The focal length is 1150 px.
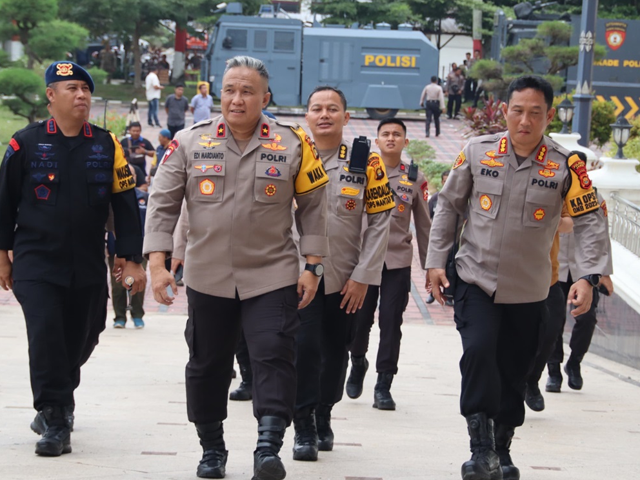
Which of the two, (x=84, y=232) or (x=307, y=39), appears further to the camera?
(x=307, y=39)

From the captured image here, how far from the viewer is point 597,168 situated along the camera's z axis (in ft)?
47.3

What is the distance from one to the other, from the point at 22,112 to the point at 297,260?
65.9ft

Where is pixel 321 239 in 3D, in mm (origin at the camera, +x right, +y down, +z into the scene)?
(7, -4, 5012)

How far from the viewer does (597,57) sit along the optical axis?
2376 centimetres

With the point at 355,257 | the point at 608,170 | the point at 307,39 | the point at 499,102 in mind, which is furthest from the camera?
the point at 307,39

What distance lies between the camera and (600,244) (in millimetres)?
5322

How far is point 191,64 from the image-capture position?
45133mm

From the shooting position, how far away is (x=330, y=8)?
3782cm

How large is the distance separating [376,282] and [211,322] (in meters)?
1.17

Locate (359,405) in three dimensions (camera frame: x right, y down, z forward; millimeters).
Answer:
(257, 1089, 7567)

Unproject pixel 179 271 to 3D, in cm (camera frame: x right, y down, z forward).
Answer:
(-71, 16, 582)

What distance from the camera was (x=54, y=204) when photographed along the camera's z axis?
17.3ft

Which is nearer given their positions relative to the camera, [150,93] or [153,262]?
[153,262]

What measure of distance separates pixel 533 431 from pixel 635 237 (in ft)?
15.8

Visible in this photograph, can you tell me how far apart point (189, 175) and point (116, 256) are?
757 millimetres

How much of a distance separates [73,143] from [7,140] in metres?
20.9

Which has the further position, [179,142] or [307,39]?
[307,39]

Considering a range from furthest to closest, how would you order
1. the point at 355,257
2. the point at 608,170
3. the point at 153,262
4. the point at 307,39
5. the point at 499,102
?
the point at 307,39 → the point at 499,102 → the point at 608,170 → the point at 355,257 → the point at 153,262

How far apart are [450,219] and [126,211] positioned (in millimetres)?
1518

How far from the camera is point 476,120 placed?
22056 mm

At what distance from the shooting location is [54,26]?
79.5ft

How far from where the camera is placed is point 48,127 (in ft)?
17.5
